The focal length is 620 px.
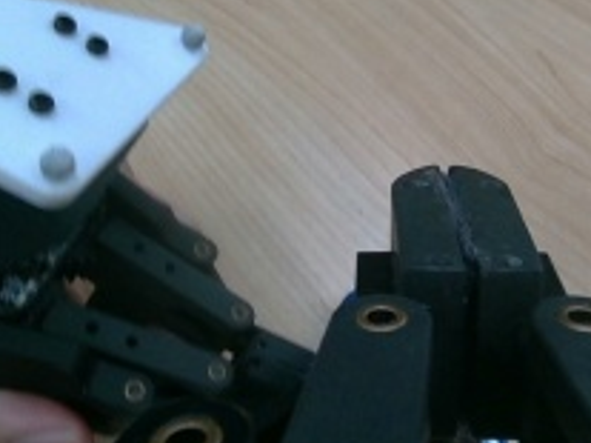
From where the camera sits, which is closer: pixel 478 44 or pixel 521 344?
pixel 521 344

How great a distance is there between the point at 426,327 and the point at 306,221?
0.642 feet

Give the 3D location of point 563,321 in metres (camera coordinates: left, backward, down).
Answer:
(-0.030, -0.066, 0.011)

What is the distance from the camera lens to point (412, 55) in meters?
0.309

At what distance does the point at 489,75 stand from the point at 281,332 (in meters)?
0.162

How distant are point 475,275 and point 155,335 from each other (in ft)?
0.377

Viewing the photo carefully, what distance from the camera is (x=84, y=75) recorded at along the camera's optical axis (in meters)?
0.130

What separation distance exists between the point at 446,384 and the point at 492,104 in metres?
0.231

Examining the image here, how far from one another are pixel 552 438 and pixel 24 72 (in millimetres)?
110

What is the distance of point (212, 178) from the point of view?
0.283m

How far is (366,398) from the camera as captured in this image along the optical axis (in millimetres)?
58

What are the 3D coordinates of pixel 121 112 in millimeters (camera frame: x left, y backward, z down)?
(34, -129, -22)

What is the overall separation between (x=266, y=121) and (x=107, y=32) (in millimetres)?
162

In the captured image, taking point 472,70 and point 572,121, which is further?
point 472,70

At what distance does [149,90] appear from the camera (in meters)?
0.136

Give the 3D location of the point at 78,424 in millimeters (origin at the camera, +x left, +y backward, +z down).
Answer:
(51, -162, 49)

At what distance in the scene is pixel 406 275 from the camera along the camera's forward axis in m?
0.075

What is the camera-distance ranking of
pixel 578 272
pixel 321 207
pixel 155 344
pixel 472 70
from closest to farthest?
pixel 155 344, pixel 578 272, pixel 321 207, pixel 472 70

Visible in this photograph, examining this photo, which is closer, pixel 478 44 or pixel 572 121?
pixel 572 121

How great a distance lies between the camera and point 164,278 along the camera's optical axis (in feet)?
0.598

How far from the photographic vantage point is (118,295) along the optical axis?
7.48 inches

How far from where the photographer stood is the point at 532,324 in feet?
0.225

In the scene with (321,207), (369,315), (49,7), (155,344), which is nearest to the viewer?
(369,315)
